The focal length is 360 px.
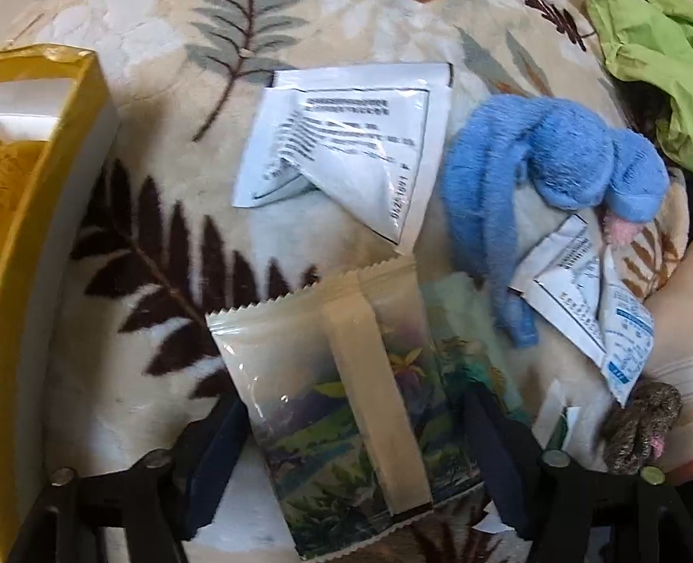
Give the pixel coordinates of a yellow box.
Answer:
(44, 223)

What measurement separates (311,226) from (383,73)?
0.063 meters

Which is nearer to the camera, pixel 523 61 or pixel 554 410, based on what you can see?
pixel 554 410

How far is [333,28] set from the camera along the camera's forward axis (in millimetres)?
155

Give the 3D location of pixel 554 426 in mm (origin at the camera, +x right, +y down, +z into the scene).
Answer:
(80, 56, 115)

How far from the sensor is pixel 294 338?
105mm

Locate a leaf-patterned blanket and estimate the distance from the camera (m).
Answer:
[220,88], 0.135 m

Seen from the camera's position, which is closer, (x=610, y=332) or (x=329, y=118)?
(x=329, y=118)

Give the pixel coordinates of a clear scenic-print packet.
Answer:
[343, 410]

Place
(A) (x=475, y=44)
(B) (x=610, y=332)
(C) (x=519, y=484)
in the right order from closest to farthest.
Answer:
(C) (x=519, y=484)
(B) (x=610, y=332)
(A) (x=475, y=44)

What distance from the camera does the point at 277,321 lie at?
0.346 ft

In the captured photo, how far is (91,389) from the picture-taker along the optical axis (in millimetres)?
101

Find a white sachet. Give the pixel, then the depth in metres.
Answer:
[343,152], 0.125 metres

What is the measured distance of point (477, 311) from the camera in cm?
12.5

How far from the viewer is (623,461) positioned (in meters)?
0.134

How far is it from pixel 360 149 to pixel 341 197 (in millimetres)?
19

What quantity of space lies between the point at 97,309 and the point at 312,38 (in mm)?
155

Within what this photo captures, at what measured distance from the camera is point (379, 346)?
106 mm

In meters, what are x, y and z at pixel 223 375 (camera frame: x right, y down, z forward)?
(-0.042, 0.032, 0.115)

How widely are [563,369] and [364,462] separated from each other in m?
0.126

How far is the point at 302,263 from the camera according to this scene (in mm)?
129
